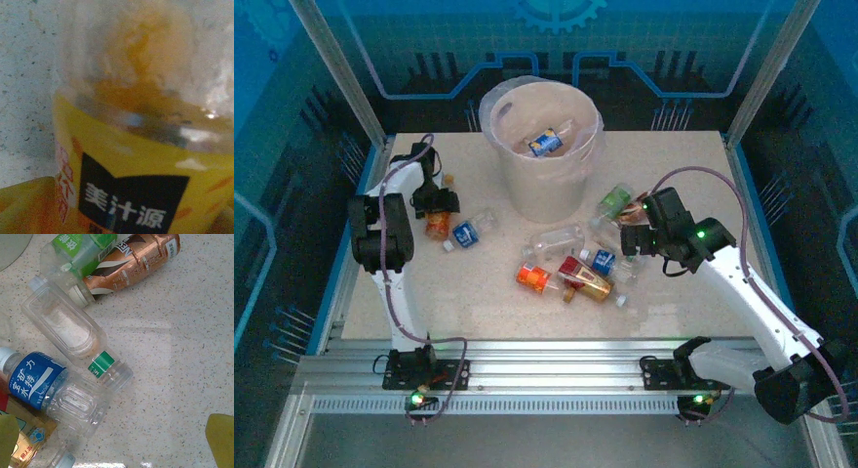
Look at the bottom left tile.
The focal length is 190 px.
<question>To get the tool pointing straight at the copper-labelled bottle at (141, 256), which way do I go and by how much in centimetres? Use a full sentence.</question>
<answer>The planar move that aligns the end effector with the copper-labelled bottle at (141, 256) is 4.1 cm to the right and 7.6 cm up.</answer>
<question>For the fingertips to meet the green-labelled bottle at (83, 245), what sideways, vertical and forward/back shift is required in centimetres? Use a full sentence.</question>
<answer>Reaching the green-labelled bottle at (83, 245) means the fingers travel 3.5 cm to the left, 8.8 cm up and 21.5 cm forward.</answer>
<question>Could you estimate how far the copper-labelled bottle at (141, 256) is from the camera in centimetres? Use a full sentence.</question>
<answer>The copper-labelled bottle at (141, 256) sits 24.5 cm from the camera.</answer>
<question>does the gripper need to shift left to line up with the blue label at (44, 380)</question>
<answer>Yes</answer>
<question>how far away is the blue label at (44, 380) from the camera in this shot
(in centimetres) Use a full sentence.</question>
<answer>The depth at the blue label at (44, 380) is 21.8 cm.</answer>
